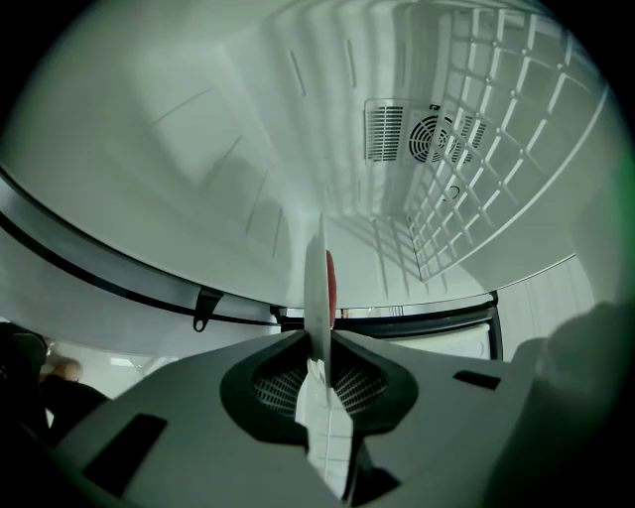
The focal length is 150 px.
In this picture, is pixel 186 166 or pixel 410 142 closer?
pixel 186 166

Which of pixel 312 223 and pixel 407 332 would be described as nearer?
pixel 407 332

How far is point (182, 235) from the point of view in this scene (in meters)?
0.09

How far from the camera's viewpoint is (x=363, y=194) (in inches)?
10.98

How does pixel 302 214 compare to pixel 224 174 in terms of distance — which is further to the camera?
pixel 302 214

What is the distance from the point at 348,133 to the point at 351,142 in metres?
0.01

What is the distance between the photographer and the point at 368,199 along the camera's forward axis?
291 millimetres

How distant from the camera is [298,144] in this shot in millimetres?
187

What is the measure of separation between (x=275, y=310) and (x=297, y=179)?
25.6 centimetres

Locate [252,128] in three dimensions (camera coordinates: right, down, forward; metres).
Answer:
(-0.080, -0.161, 0.148)

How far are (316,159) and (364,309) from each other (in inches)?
10.48

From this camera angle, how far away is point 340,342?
85 millimetres

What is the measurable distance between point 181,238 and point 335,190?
254 millimetres

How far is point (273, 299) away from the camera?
218 millimetres

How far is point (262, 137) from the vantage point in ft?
0.54

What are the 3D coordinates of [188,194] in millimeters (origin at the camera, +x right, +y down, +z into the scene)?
(-98, -47, 91)

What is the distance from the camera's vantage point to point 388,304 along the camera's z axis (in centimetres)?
25.0

